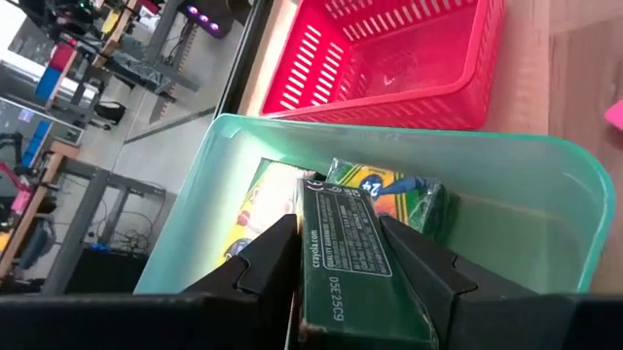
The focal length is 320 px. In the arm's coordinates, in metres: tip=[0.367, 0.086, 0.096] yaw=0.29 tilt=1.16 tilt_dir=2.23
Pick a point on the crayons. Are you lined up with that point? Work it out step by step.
Crayons: pixel (391, 194)
Spot straight below the gripper: (342, 232)
Offset right in the image ≈ 0.001 m
Offset up in the image ≈ 0.041 m
Image right, in the arm's axes = (cos(yaw), sin(yaw)) = (cos(0.29), sin(0.29)) = (0.958, 0.286)
Image up, in the arm's axes = (-sin(yaw), cos(yaw)) = (-0.286, 0.958)
Move = offset right · image right + offset up · image up = 0.001 · (0.958, 0.286) + 0.041 · (-0.286, 0.958) = (-0.011, 0.040) m
Goal = tip + move = (0.367, 0.086) + (-0.011, 0.040) = (0.356, 0.126) m
Length of the move = √((-0.011)² + 0.040²) = 0.041 m
Lined up (within 0.02 m)? 0.041 ≥ 0.02, so no
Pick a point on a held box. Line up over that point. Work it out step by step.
Held box: pixel (343, 264)
Spot straight below the gripper: (342, 232)
Offset right in the image ≈ 0.011 m
Offset up in the image ≈ -0.021 m
Image right, in the arm's axes = (cos(yaw), sin(yaw)) = (cos(0.29), sin(0.29)) = (0.958, 0.286)
Image up, in the arm's axes = (-sin(yaw), cos(yaw)) = (-0.286, 0.958)
Move = offset right · image right + offset up · image up = 0.011 · (0.958, 0.286) + (-0.021) · (-0.286, 0.958) = (0.017, -0.017) m
Goal = tip + move = (0.367, 0.086) + (0.017, -0.017) = (0.384, 0.069) m
Length of the move = √(0.017² + (-0.017)²) = 0.024 m
Lined up before moving (within 0.02 m)? 0.024 ≥ 0.02, so no
